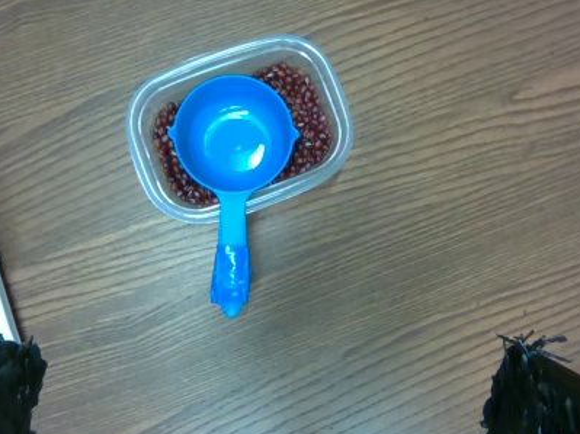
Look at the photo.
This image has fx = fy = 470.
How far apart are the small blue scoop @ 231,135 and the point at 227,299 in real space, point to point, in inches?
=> I'd say 5.2 inches.
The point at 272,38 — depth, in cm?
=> It's about 34.2 centimetres away.
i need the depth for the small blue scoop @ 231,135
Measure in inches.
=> About 14.8 inches.
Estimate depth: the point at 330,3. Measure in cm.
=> Somewhere near 41.8 centimetres.
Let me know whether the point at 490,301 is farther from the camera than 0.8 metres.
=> No.
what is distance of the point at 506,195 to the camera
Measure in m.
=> Looks like 0.429 metres.
